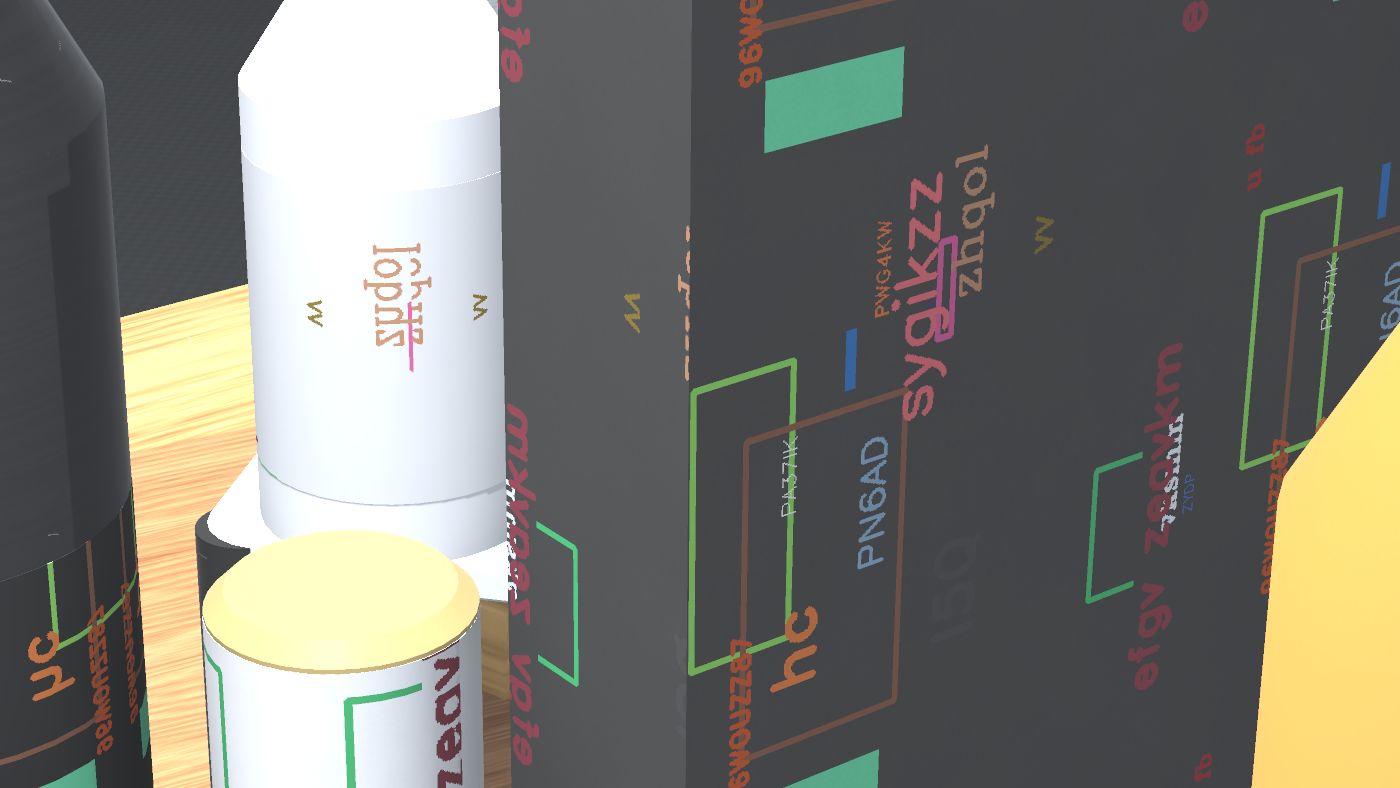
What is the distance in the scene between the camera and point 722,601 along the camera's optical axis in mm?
583

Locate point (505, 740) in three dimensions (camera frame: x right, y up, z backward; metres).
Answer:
(-0.049, -0.088, -0.844)

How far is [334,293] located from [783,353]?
15.5 centimetres

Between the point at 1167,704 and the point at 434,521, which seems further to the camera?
the point at 434,521

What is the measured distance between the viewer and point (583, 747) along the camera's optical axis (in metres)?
0.619

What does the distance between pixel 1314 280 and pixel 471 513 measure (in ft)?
0.623

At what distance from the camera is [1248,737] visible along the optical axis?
0.694 meters

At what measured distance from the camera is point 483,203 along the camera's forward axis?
69.5 cm

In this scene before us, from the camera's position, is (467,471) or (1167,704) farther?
(467,471)

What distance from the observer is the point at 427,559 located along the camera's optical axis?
64.4 cm

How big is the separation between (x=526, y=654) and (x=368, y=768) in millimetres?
36

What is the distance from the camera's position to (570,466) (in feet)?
1.960

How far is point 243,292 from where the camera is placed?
1.112 meters

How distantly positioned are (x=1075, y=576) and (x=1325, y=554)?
20.9 centimetres

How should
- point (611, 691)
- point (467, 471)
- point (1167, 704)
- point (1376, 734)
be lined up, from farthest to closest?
point (467, 471) → point (1167, 704) → point (611, 691) → point (1376, 734)

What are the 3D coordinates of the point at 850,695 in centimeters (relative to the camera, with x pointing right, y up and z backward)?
(2.8, -5.6, -61.3)

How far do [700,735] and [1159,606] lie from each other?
0.381 feet

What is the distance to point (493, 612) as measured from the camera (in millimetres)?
854

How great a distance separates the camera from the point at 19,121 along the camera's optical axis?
22.44 inches

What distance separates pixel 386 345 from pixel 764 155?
168mm

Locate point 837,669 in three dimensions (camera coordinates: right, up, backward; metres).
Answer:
(0.025, -0.051, -0.608)

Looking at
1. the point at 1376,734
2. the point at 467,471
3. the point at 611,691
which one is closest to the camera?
the point at 1376,734
